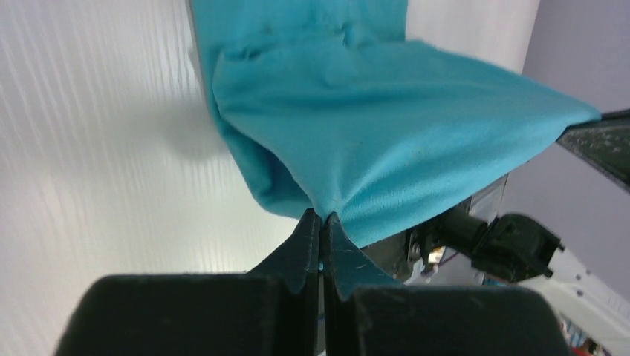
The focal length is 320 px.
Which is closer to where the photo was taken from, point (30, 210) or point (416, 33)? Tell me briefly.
Point (30, 210) is nearer.
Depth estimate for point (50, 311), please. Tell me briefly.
Close to 7.0 inches.
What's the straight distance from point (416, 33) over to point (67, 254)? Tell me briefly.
13.5 inches or so.
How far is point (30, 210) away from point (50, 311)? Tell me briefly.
It comes to 2.5 inches.
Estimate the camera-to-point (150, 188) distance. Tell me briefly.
About 7.7 inches from the camera.
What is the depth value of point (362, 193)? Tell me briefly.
It's about 6.2 inches away.
